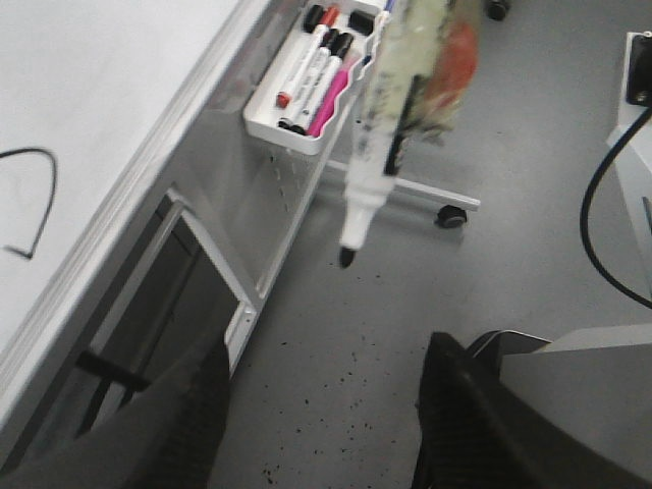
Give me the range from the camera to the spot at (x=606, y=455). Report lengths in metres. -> Roughly 0.531m.
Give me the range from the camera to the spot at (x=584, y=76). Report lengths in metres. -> Roughly 1.355m.
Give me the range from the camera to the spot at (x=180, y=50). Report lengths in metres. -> Roughly 0.328m.
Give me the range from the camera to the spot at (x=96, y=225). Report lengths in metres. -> Roughly 0.285m.
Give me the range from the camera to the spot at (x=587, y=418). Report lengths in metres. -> Roughly 0.588m.
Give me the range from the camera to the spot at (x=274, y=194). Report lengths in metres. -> Roughly 0.644m.
